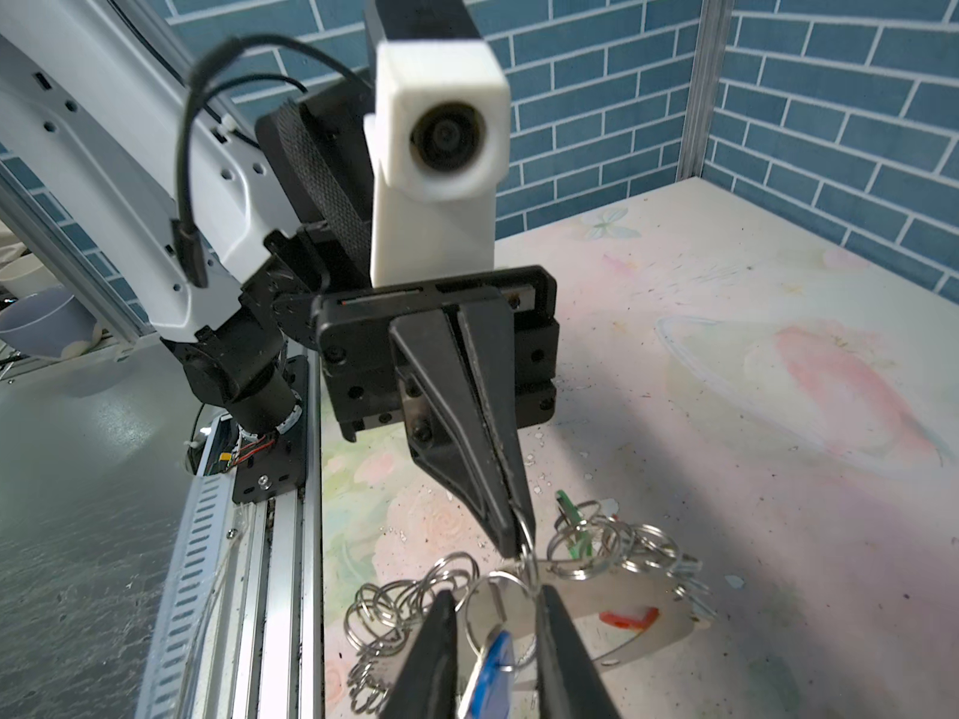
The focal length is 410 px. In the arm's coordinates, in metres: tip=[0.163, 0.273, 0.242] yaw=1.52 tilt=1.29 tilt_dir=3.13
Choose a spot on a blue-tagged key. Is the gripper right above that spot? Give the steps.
Blue-tagged key: at (490, 662)
Where the gripper would land: below the image
Offset right in the image ≈ -0.002 m
Offset up in the image ≈ -0.005 m (measured parallel to the ground, though from here the point appears above the landing spot)
Image right, in the arm's axes = (cos(yaw), sin(yaw)) = (cos(1.52), sin(1.52)) = (0.051, 0.999)
Image up, in the arm's axes = (-sin(yaw), cos(yaw)) = (-0.999, 0.051)
Move = offset right × image right + offset up × image up = -0.002 × (0.051, 0.999) + (-0.005) × (-0.999, 0.051) = (0.005, -0.002) m
Target = tip + move = (0.163, 0.273) + (0.005, -0.002) = (0.168, 0.271) m
Distance to move = √(0.005² + (-0.002)²) = 0.005 m
Lined up (within 0.02 m)? 0.005 < 0.02, so yes
